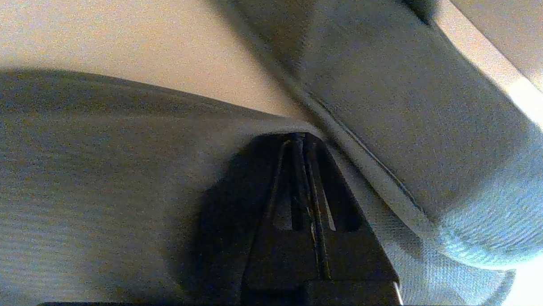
Can you tell if the surface at [43, 25] is more than 320 mm away from the camera? Yes or no?
Answer: no
How far are the surface at [152, 74] and the surface at [179, 78] from each other?
Answer: around 13 mm
Quick check: how far is the surface at [264, 105] from the surface at [43, 25]?
Answer: around 116 mm
please estimate depth for the surface at [255, 95]
Answer: around 154 mm
Need depth of the surface at [32, 27] from the camera.
Answer: around 144 mm
How far apart are the surface at [32, 27] and the surface at [15, 45] in real space, point to point?
Answer: around 12 mm
